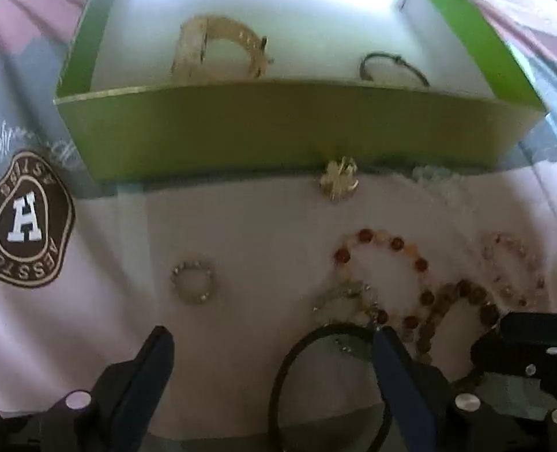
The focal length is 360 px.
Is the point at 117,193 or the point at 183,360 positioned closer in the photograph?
the point at 183,360

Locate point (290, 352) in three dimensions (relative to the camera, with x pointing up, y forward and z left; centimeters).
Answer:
(-6.1, 16.3, -0.6)

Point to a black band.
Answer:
[278, 403]

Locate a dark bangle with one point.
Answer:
(392, 66)

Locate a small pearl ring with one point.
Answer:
(191, 283)

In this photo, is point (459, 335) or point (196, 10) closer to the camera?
point (459, 335)

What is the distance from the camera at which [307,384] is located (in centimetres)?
15.8

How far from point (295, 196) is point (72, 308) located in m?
0.134

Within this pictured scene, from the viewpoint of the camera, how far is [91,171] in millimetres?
168

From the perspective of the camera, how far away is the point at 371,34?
0.275 metres

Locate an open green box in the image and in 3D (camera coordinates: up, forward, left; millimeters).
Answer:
(288, 127), at (47, 165, -5)

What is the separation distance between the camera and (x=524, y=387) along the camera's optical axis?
0.560ft

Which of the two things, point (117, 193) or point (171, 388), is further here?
point (117, 193)

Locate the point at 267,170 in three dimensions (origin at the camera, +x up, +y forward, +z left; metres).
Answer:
(0.032, 0.202, 0.006)

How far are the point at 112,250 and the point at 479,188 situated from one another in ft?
0.790

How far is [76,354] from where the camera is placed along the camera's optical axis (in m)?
0.143

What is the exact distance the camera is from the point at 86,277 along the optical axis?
0.159m

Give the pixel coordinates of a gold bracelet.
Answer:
[213, 46]

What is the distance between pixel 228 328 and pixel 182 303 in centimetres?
2.5

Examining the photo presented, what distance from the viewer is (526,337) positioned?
13.3cm

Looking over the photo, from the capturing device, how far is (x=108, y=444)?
0.061 metres

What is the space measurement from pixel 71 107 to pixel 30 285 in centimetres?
9.6

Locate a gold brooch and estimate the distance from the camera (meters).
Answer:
(341, 178), 0.197 meters
